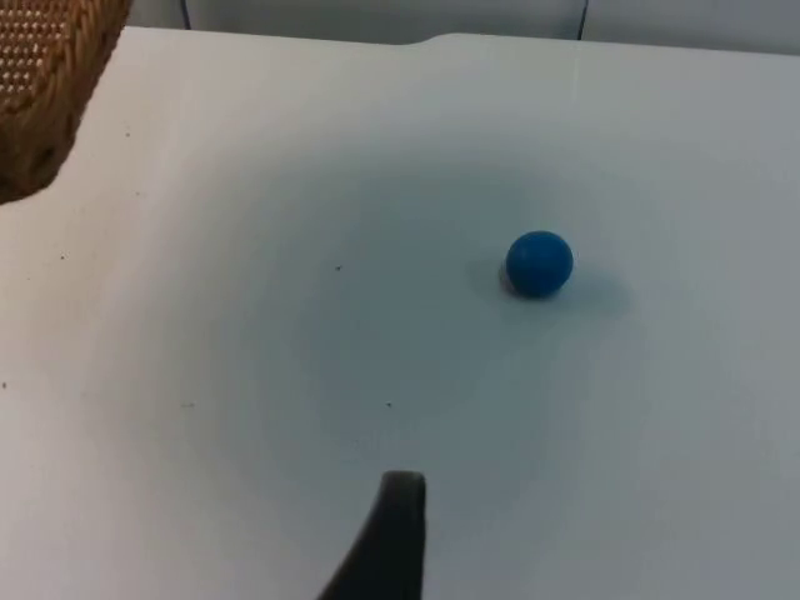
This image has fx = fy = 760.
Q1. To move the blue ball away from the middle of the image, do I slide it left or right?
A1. right

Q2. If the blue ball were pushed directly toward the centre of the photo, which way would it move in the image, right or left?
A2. left

